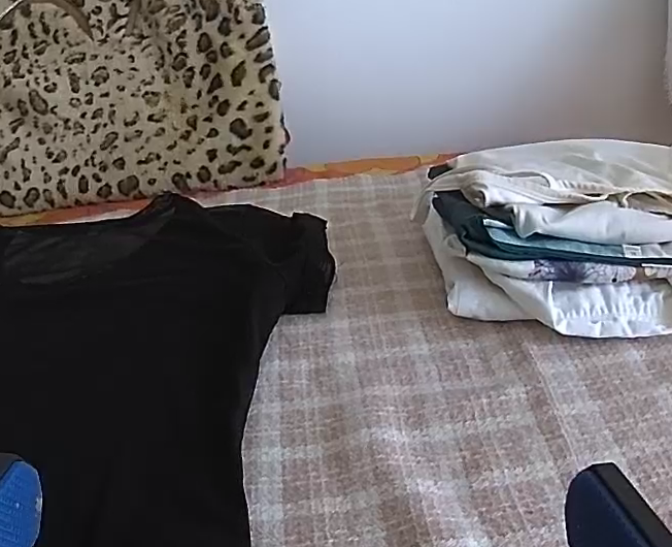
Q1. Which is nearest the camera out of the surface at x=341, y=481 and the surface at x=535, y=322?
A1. The surface at x=341, y=481

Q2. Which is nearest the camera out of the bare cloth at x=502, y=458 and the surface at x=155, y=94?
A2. The bare cloth at x=502, y=458

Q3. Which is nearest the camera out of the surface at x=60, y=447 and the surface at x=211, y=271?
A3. The surface at x=60, y=447

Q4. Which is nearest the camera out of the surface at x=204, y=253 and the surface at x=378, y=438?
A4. The surface at x=378, y=438

